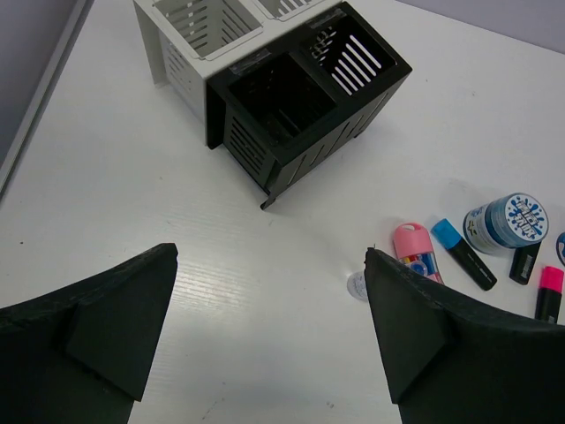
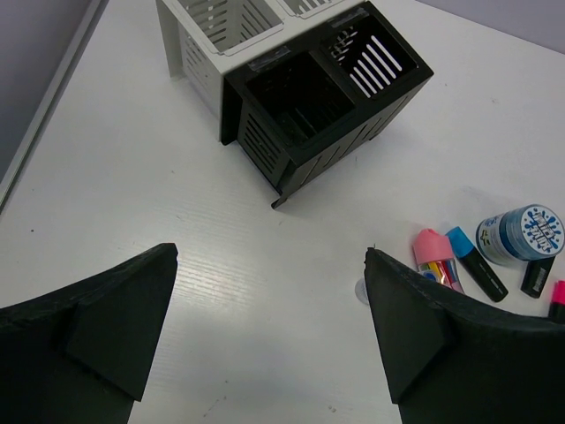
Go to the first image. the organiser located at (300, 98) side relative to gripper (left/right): right
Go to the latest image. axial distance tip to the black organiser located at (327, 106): 23.4 cm
